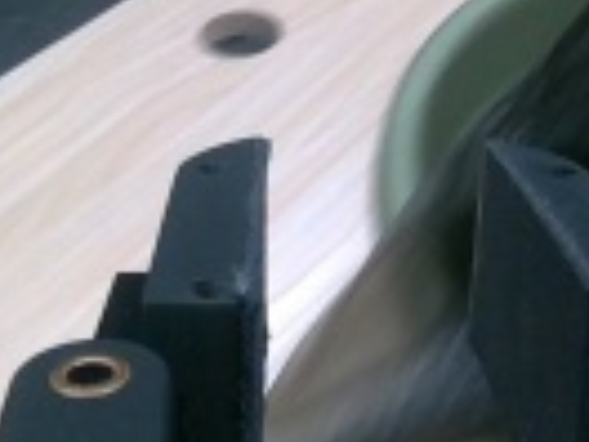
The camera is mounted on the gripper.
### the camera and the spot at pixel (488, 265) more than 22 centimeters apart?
no

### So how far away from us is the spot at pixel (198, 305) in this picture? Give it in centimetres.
approx. 7.7 centimeters

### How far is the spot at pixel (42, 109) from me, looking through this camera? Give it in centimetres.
approx. 54.5 centimeters

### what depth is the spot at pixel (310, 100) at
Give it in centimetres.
approx. 54.0 centimeters

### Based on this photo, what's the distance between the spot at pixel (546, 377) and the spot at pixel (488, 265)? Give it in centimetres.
approx. 2.4 centimeters

